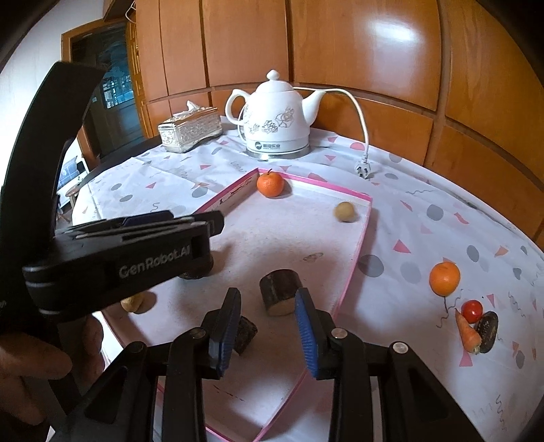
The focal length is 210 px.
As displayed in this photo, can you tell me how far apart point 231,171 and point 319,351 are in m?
0.359

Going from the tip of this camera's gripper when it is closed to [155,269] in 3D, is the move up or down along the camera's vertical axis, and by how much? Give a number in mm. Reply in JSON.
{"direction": "up", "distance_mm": 25}

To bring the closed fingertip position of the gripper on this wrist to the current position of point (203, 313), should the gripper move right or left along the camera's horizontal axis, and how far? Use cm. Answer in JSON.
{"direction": "left", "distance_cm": 6.0}

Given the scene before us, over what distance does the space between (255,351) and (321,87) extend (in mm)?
553

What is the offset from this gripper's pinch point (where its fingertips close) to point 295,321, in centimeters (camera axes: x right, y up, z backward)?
(2.4, -3.6, -4.0)

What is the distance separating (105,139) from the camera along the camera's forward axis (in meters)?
2.718

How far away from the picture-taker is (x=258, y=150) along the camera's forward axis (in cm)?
42.4

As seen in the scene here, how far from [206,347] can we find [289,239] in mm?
182

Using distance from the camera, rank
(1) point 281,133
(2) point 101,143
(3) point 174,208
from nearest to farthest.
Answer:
(3) point 174,208 → (1) point 281,133 → (2) point 101,143

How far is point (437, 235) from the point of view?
243 mm

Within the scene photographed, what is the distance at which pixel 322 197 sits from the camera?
292 mm

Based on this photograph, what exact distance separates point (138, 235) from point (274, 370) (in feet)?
0.444

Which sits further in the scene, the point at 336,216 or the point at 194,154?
the point at 194,154

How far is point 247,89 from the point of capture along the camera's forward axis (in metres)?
0.545

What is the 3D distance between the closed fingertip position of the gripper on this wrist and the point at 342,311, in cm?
8.7

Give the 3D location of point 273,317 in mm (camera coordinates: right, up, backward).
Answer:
(5, -69, -174)

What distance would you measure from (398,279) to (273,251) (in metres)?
0.145

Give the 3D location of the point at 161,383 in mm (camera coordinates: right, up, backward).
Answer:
(-76, -105, -109)

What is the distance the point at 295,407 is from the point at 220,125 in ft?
2.242

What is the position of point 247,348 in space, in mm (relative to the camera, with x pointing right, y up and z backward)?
(-16, -91, -153)

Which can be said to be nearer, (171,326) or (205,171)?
(171,326)

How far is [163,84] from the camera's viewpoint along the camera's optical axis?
0.786 m

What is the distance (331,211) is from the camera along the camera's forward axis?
27.7 cm

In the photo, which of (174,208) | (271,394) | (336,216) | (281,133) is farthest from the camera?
(281,133)

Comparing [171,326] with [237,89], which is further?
[237,89]

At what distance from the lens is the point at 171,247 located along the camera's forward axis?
0.076 meters

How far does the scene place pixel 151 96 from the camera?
0.918 m
